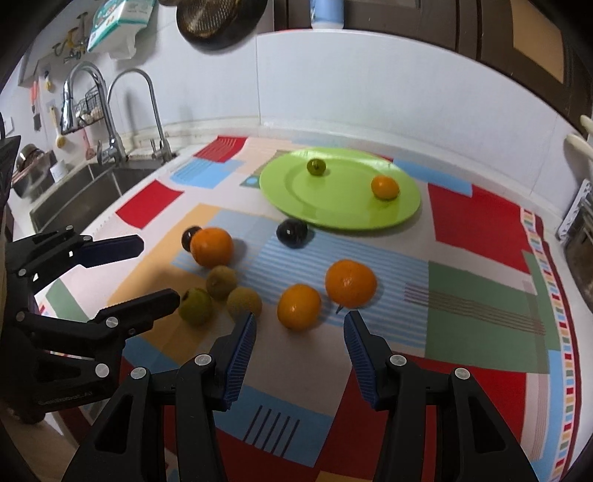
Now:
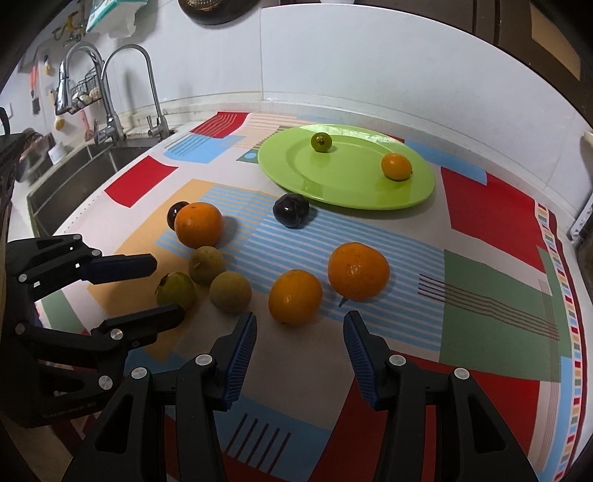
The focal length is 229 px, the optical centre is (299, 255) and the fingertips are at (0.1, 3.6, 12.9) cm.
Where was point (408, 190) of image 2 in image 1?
[396, 209]
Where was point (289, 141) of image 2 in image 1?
[287, 165]
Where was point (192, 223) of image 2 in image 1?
[208, 246]
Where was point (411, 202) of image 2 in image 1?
[399, 220]
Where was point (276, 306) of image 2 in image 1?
[282, 314]
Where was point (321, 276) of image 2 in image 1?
[320, 288]
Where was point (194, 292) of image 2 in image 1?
[211, 305]
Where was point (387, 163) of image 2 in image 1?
[376, 185]
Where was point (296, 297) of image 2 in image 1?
[299, 306]
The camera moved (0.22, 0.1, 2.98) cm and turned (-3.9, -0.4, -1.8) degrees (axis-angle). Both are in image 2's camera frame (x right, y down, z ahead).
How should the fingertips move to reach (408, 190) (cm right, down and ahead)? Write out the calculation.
In image 1: (396, 209)
Lens distortion: too large to triangulate
Estimated depth ≈ 21.8 cm
Right of the camera ≈ 11.6 cm
Down from the camera ≈ -6.9 cm
Offset = (right, down, depth) - fingertips = (11.6, -6.9, 21.8) - (0.1, 3.6, 12.9) = (11.5, -10.5, 8.9) cm
Between the fingers? no
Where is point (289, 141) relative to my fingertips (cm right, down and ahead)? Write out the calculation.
In image 1: (287, 165)
Lens distortion: small
Without the rotation = (287, 165) rotated by (3.9, 0.4, 1.8) degrees = (291, 146)
Parallax in y = 146 - 141 = 5 px, too small to triangulate
Estimated depth ≈ 28.7 cm
Right of the camera ≈ -1.4 cm
Down from the camera ≈ -15.7 cm
Offset = (right, down, depth) - fingertips = (-1.4, -15.7, 28.7) - (0.1, 3.6, 12.9) = (-1.5, -19.3, 15.8) cm
Between the fingers? no
